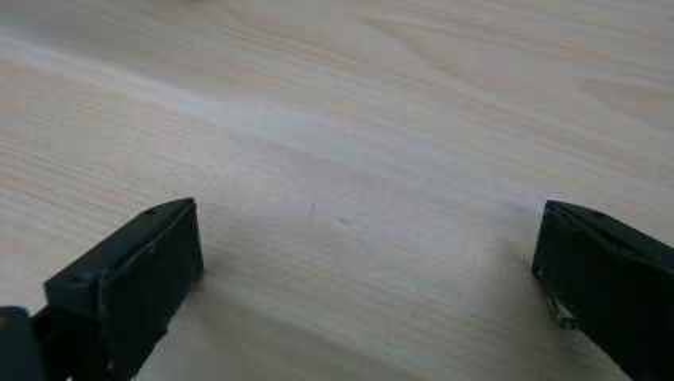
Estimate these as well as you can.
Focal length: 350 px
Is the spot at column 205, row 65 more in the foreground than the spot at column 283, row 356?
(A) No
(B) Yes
A
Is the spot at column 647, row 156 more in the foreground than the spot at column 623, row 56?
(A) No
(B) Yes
B
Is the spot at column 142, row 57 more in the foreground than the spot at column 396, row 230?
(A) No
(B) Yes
A
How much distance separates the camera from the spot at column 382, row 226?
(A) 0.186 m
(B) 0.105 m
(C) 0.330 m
B
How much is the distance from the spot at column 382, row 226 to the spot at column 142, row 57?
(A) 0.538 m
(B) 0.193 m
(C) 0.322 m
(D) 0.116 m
D
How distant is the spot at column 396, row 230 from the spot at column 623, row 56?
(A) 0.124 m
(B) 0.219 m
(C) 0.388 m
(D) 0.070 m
A
